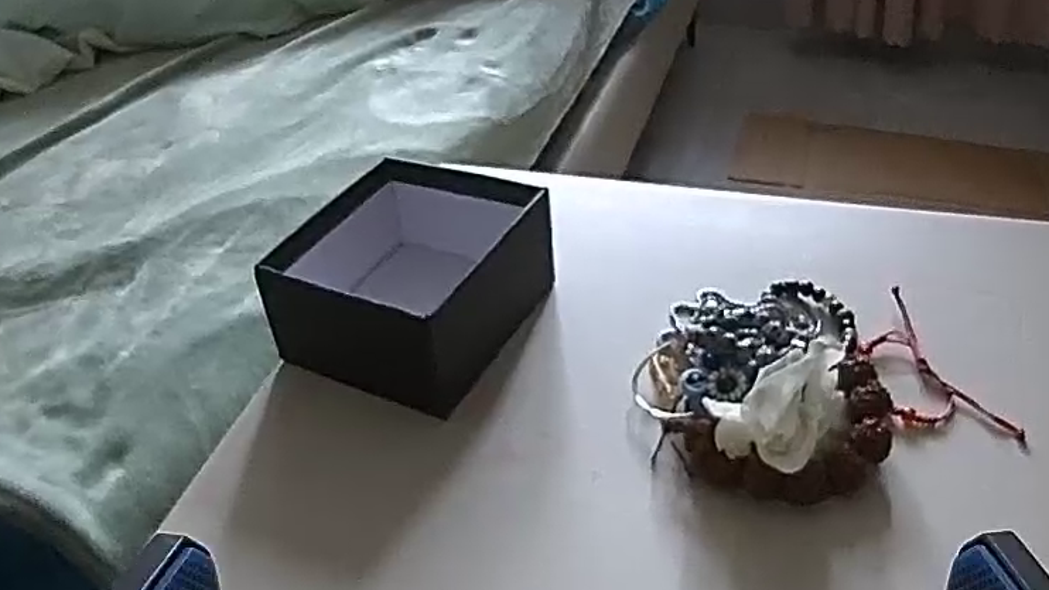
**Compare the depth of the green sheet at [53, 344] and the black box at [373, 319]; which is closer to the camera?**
the black box

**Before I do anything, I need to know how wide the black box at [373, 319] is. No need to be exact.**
125mm

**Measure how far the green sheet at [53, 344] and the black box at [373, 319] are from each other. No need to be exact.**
240mm

